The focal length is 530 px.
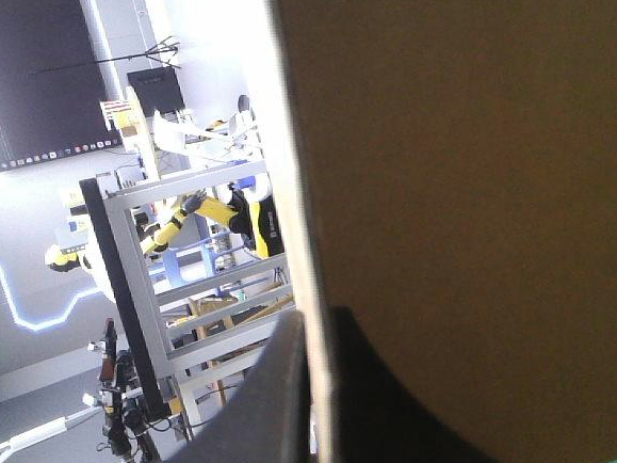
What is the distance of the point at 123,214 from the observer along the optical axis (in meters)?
2.04

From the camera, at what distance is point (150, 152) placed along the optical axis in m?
4.21

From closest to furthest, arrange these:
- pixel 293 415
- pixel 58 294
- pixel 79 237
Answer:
pixel 293 415 → pixel 79 237 → pixel 58 294

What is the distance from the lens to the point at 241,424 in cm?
7.5

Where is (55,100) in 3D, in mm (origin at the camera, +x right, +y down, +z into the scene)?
(-2258, -1173, 4730)

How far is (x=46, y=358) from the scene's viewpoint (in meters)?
4.96

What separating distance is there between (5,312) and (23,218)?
0.86 m

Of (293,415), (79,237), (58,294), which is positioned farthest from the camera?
(58,294)

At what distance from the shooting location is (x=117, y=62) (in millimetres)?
4831

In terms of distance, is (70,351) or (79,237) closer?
(79,237)

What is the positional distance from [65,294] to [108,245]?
3.31m

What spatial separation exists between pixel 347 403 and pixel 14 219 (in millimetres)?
5331

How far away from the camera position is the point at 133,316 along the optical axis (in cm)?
208.4

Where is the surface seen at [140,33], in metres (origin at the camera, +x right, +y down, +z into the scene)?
(-1.567, -1.846, 4.884)

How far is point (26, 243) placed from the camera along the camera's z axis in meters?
4.78

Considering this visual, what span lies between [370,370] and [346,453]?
0.076 ft

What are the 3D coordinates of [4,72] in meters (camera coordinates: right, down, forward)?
(-2.636, -1.389, 4.590)

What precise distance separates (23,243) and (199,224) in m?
1.60

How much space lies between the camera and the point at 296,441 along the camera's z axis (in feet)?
0.24

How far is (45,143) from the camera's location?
4.74 m

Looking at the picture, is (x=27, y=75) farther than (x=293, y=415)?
Yes

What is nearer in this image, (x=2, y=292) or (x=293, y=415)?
(x=293, y=415)

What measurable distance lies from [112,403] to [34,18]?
375.5 centimetres
